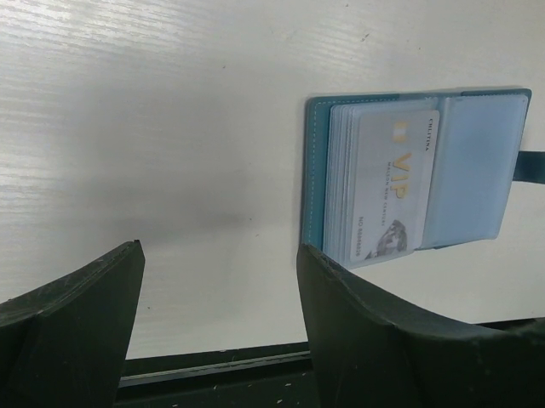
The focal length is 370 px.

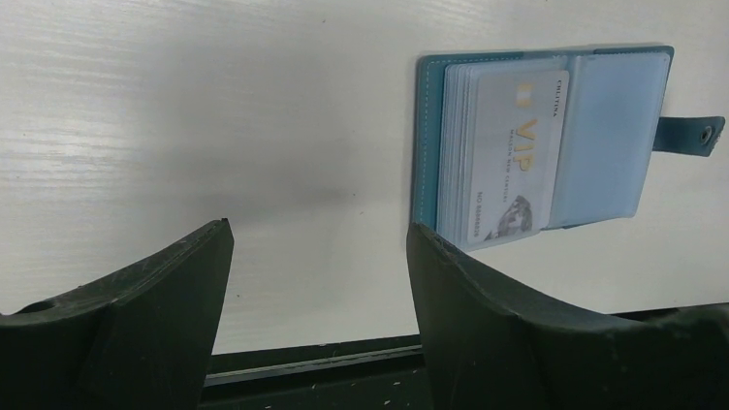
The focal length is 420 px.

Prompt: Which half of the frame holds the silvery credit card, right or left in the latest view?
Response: right

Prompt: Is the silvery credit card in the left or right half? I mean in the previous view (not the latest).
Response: right

